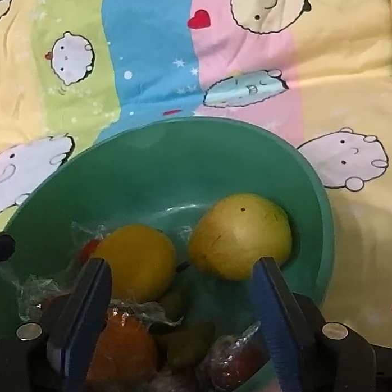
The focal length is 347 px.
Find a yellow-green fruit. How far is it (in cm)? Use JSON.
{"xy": [242, 237], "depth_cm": 19.2}
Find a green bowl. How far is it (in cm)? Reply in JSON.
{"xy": [163, 151], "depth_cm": 25.6}
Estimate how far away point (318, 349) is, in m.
0.072
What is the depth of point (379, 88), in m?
0.327
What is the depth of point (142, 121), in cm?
42.6
